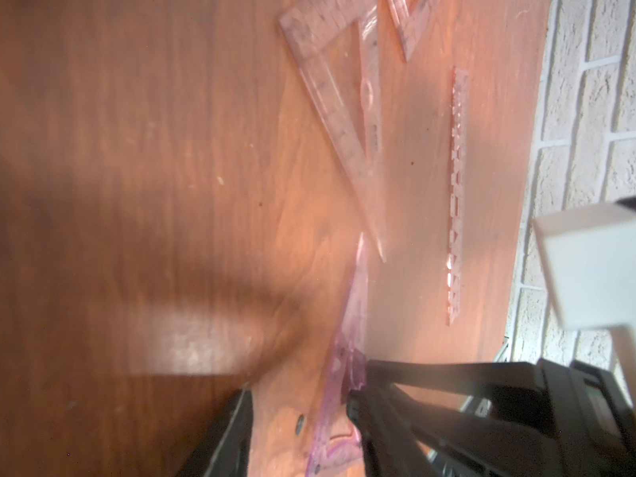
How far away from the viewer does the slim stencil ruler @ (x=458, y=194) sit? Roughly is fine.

235 millimeters or so.

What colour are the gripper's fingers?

The gripper's fingers are black.

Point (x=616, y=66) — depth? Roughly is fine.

I'd say 449 millimeters.

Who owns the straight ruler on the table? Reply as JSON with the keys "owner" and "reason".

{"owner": null, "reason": "The photo can't show who owns the ruler."}

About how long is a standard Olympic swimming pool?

An Olympic swimming pool is 50 metres long.

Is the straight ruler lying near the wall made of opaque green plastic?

No, it's clear and pinkish.

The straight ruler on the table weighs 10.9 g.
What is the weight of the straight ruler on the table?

10.9 g

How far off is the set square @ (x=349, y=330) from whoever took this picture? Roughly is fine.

Looks like 139 millimeters.

